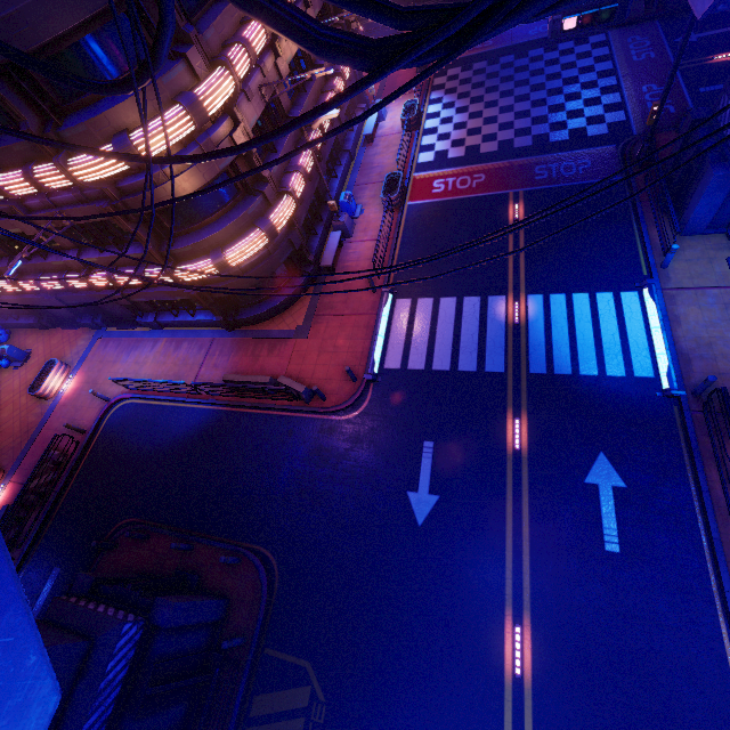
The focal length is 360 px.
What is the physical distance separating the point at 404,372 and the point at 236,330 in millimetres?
9459

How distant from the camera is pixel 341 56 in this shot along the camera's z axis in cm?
264

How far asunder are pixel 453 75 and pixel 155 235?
24647 millimetres

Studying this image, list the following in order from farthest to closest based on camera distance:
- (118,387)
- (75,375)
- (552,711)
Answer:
(75,375), (118,387), (552,711)

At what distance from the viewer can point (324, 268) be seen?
64.5 feet

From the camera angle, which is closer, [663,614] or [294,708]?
[663,614]

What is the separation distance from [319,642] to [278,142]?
64.8 feet

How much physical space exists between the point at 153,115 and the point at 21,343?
21.9 meters

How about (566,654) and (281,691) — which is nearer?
(566,654)

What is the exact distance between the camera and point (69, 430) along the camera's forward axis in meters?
18.9

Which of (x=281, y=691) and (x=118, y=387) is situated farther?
(x=118, y=387)

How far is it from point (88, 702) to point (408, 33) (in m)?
14.0

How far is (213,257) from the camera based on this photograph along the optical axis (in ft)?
48.3

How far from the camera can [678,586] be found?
386 inches

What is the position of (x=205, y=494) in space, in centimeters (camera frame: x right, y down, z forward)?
(-659, 536, 1511)

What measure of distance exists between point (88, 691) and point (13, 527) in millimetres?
11787

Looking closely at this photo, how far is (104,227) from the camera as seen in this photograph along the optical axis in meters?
15.0

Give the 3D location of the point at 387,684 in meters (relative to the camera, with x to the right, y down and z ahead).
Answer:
(0.64, 9.16, 10.45)

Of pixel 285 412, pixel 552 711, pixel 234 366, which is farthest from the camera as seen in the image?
pixel 234 366

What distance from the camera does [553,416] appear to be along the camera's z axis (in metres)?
12.8

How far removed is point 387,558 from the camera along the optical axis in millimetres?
12070

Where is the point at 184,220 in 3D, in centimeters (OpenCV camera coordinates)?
(-719, -574, 1452)

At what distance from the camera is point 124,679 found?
31.7 ft
